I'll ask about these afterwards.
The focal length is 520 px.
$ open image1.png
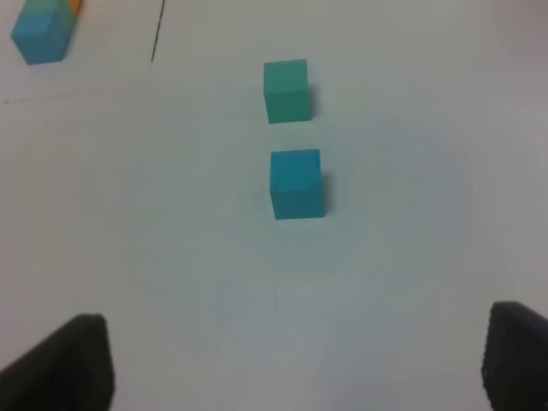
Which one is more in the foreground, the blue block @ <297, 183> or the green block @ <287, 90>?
The blue block.
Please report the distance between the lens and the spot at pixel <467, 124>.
Around 45.2 centimeters.
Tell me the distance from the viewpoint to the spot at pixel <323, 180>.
Around 42.5 centimeters.
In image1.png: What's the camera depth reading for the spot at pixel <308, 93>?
Around 44.0 centimeters.
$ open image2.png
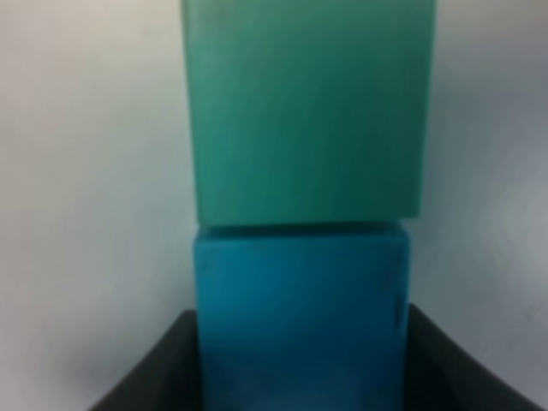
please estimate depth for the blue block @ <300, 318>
Around 12.0 centimeters.
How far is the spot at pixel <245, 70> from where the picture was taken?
Around 10.8 centimeters.
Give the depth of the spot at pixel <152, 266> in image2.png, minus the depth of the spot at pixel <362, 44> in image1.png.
-38.2 centimeters.
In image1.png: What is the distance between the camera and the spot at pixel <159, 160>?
Around 44.7 centimeters.
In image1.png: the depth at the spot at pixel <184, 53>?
Around 53.4 centimeters.
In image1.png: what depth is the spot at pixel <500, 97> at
Around 47.0 centimeters.
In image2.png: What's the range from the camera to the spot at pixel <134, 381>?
Around 10.6 centimeters.
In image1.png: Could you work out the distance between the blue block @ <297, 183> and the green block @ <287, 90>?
Around 10.1 centimeters.
